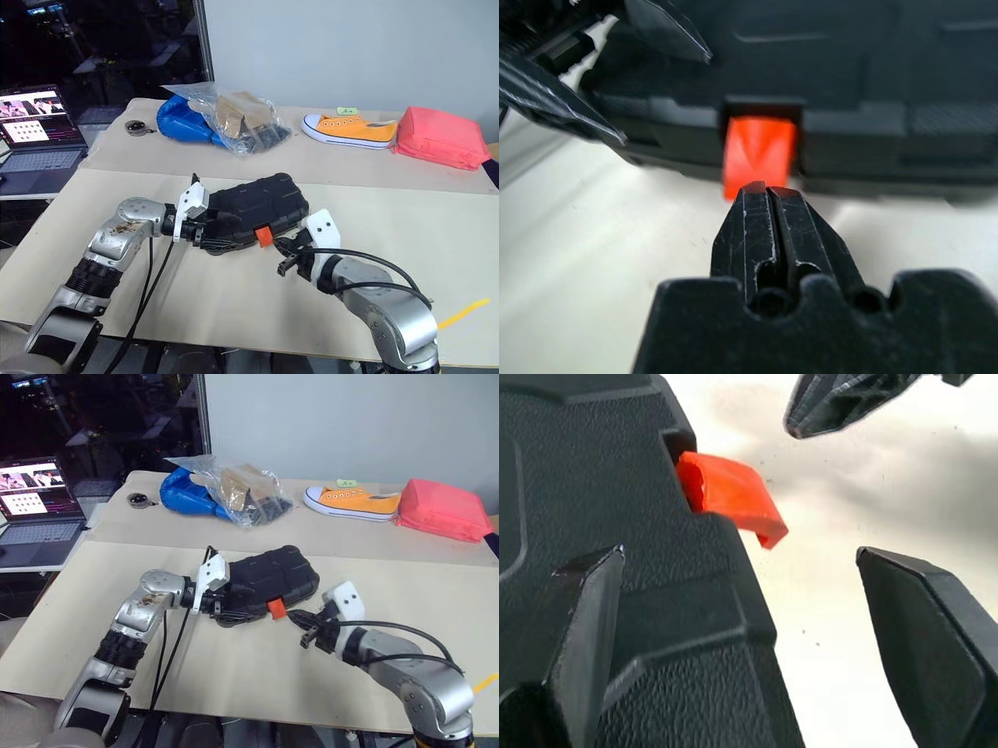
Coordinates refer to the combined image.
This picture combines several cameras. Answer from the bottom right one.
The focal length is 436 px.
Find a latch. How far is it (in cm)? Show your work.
Pixel: (735, 497)
Edges: (677, 466), (783, 521)
Size in pixels = √((783 − 677)² + (521 − 466)²) = 119 px
True size ≈ 3.8 cm
Distance from the camera = focal length × true size / size in pixels = 436 × 3.8 / 119 = 13.9 cm
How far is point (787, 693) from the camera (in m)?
0.101
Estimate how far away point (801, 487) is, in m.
0.203
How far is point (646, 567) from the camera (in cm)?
11.1
